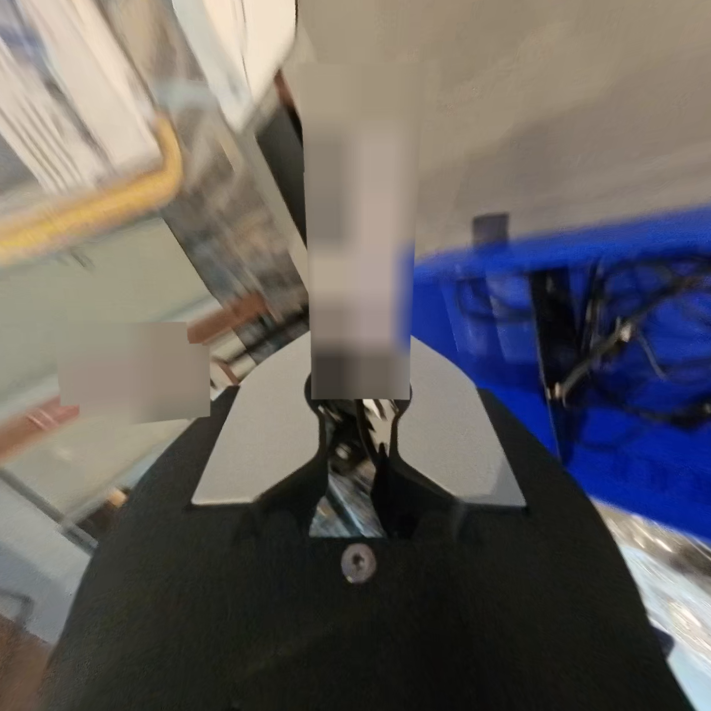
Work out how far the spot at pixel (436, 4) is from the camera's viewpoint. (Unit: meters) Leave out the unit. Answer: 0.227
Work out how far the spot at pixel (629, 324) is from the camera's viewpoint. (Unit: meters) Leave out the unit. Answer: 0.242
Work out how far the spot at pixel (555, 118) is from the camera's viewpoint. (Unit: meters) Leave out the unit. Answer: 0.217
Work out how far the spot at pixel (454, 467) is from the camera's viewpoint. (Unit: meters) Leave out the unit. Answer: 0.070
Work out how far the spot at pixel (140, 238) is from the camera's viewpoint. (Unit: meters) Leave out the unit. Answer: 3.112
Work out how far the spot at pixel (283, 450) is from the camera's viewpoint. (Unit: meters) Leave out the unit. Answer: 0.073
